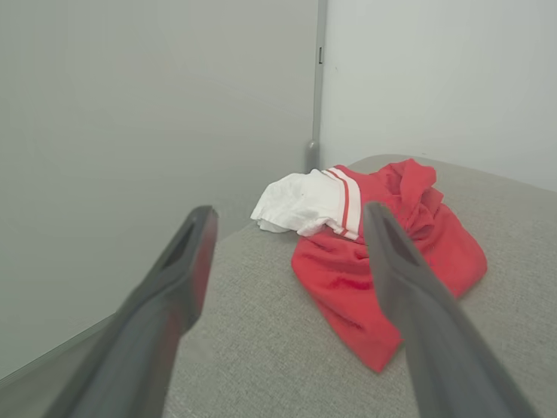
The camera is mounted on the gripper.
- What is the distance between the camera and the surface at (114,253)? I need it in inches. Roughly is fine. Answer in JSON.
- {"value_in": 25}
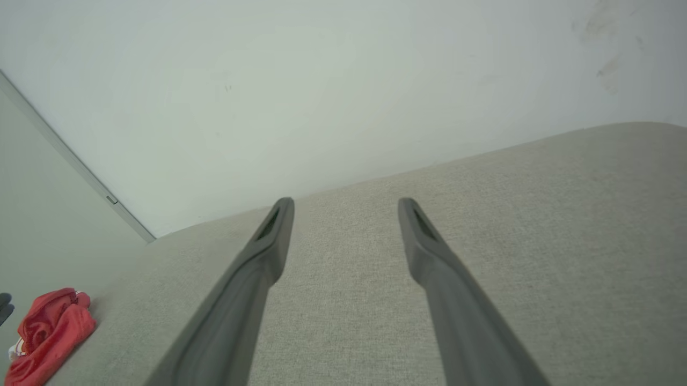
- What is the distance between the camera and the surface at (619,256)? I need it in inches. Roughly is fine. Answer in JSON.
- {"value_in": 8}
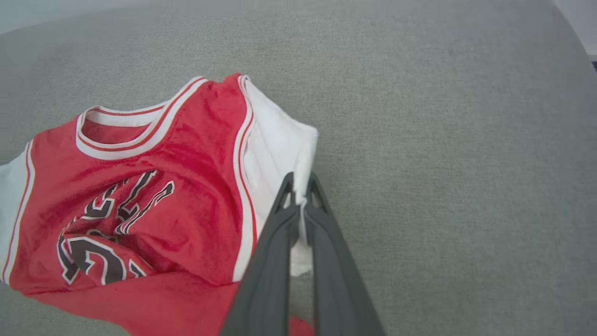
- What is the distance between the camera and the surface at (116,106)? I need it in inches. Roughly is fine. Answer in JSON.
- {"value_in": 10}
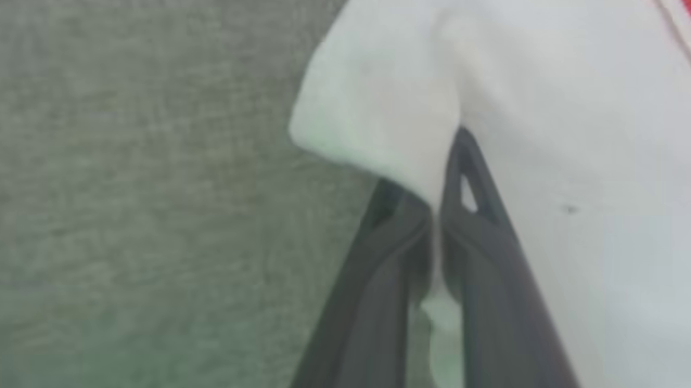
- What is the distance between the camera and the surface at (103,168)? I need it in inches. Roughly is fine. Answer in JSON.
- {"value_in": 4}
